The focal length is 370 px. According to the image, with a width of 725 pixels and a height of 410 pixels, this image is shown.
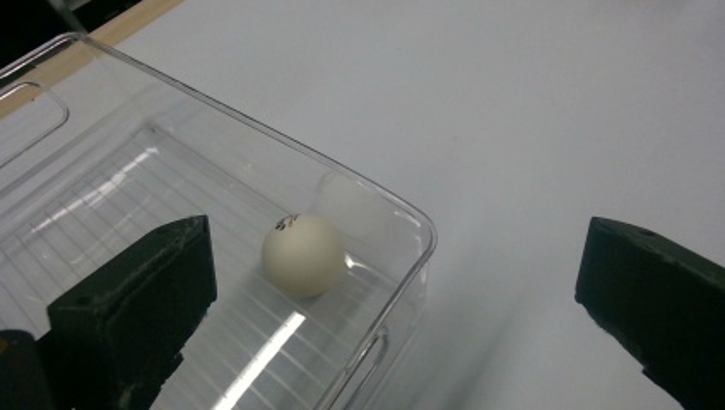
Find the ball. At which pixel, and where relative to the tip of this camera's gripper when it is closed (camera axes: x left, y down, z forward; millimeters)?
[303, 255], offset (37, 15, 56)

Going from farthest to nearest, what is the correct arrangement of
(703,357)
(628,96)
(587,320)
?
(628,96), (587,320), (703,357)

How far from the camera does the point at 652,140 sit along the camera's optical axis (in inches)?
9.21

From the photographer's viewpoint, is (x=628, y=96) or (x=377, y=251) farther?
(x=628, y=96)

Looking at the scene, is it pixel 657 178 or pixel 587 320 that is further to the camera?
pixel 657 178

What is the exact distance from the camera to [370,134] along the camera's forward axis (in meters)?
0.264

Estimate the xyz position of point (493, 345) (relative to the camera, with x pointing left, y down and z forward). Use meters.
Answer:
(-0.064, 0.069, 0.182)

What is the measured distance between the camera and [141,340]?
6.3cm

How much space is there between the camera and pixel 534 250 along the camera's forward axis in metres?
0.205

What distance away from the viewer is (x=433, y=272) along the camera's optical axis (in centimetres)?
20.5

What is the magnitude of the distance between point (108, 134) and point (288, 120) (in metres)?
0.148

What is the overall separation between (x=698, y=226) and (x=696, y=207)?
13 millimetres

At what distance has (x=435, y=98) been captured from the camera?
276mm

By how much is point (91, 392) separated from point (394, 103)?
254 millimetres

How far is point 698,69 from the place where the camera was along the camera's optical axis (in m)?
0.261

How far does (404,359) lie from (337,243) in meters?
0.067

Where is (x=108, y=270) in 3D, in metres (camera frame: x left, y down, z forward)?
(0.045, 0.011, 0.065)

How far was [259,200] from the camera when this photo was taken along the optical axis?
0.243 meters
